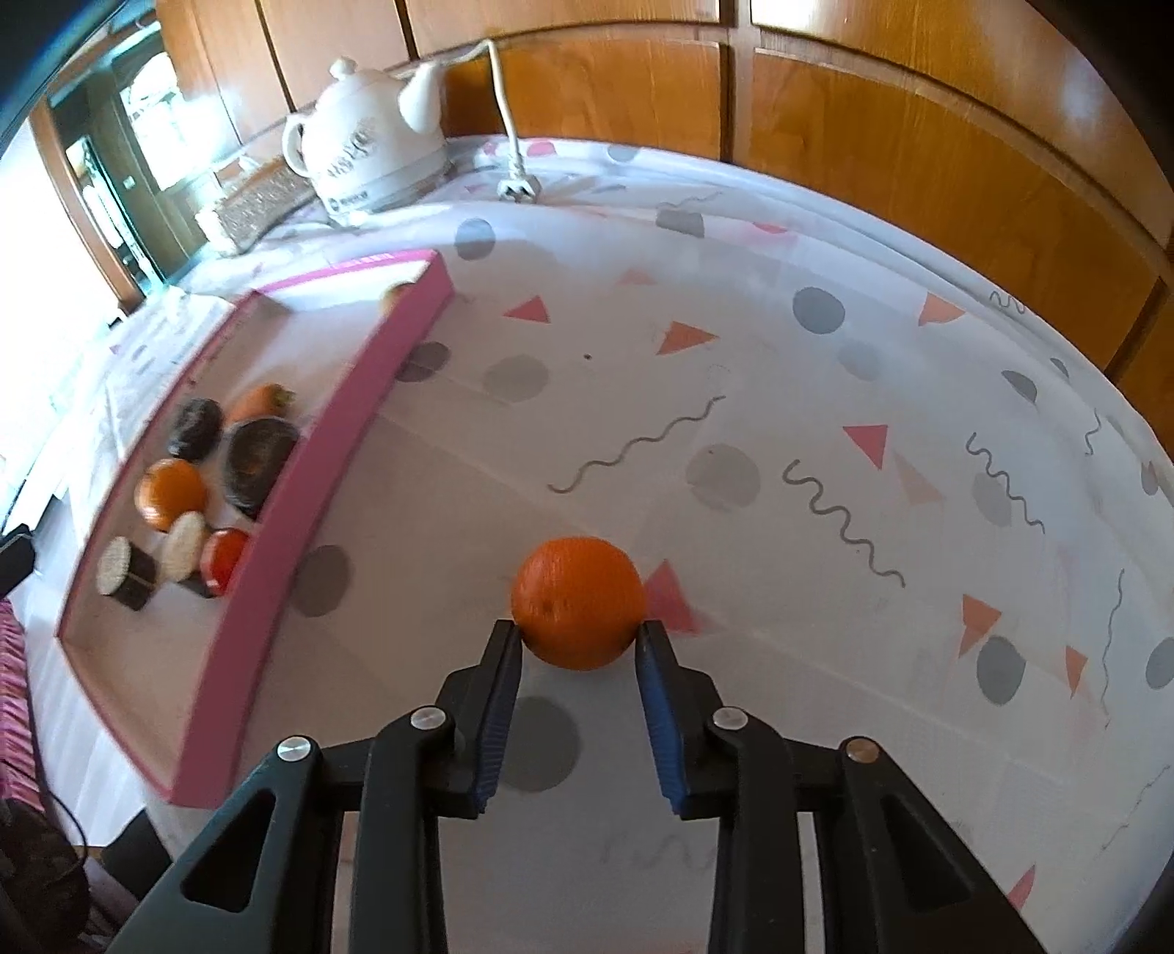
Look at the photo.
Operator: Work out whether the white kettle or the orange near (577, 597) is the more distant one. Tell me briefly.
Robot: The white kettle lies farther out.
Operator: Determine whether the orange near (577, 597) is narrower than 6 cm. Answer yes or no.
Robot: yes
